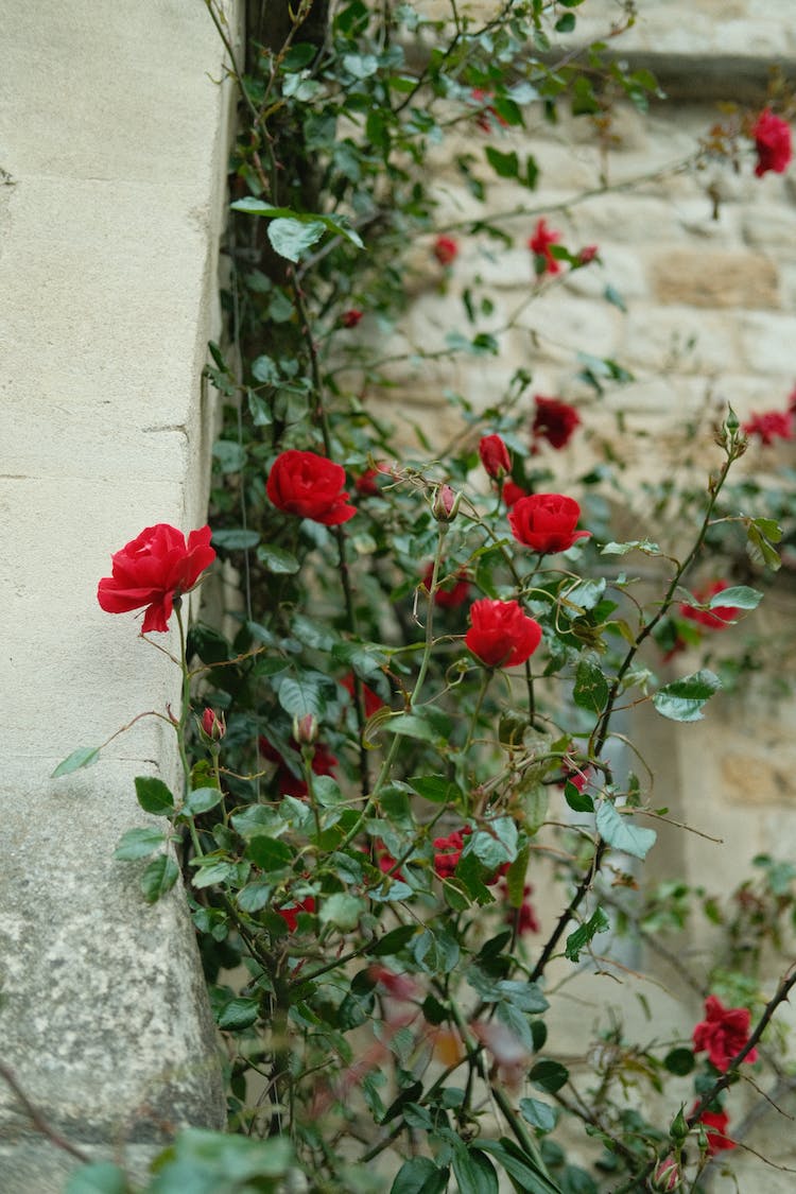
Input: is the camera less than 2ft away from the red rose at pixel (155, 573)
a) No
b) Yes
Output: a) No
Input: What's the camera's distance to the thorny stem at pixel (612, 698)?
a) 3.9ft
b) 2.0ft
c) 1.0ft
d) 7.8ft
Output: a) 3.9ft
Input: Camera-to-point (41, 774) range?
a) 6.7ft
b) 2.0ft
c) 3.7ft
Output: c) 3.7ft
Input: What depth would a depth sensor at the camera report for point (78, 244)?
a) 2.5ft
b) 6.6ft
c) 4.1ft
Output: c) 4.1ft
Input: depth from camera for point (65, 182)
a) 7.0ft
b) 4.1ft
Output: b) 4.1ft
